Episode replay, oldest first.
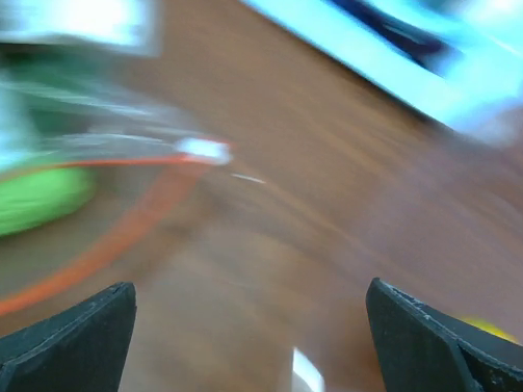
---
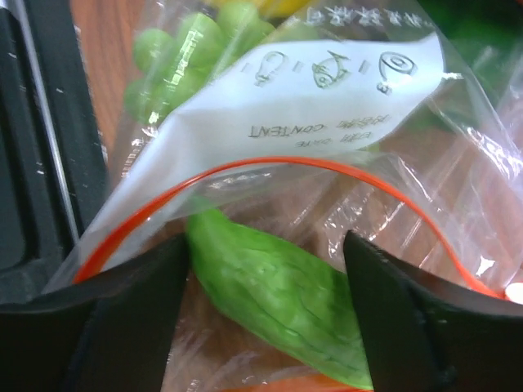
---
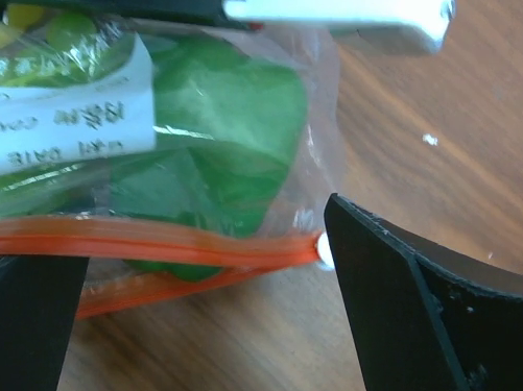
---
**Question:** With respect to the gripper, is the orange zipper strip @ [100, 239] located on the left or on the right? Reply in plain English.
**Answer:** Should be left.

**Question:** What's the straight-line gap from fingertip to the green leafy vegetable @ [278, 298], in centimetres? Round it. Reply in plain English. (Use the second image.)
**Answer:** 3 centimetres from the fingertips.

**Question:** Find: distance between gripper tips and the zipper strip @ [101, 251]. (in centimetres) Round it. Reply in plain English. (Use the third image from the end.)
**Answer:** The fingertips are 19 centimetres from the zipper strip @ [101, 251].

